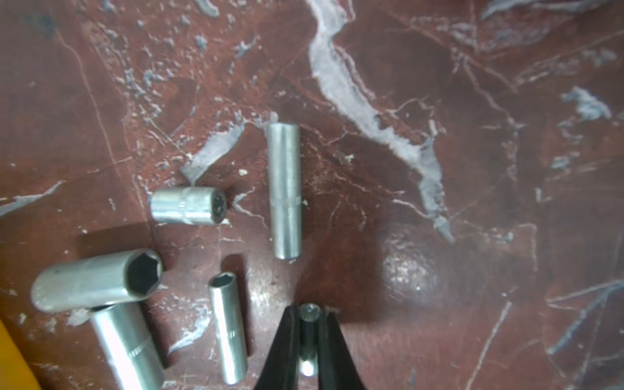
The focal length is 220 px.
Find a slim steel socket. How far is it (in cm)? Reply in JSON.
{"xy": [284, 159], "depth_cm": 7.8}
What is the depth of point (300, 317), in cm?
9.0
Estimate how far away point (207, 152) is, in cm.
9.1
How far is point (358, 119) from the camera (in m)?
0.08
